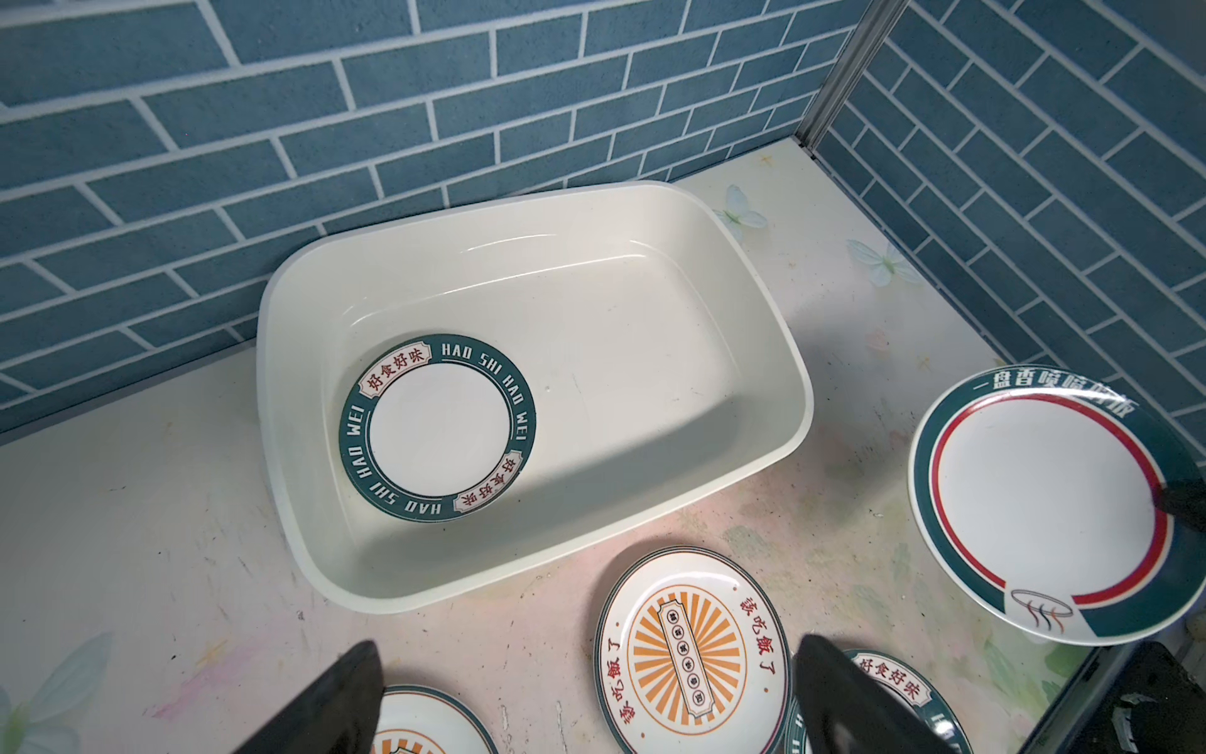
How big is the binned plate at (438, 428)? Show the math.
Real span ≈ 18.3 cm
Edges: (337, 427), (535, 427)
Span in pixels = 535 − 337 = 198 px
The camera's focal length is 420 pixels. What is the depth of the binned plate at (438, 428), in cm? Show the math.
Depth = focal length × real span ÷ span in pixels = 420 × 18.3 ÷ 198 = 38.8 cm
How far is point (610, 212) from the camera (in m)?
0.484
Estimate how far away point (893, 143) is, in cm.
65.2
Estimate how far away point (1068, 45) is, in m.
0.478
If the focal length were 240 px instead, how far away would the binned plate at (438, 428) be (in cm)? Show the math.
Depth = focal length × real span ÷ span in pixels = 240 × 18.3 ÷ 198 = 22.2 cm
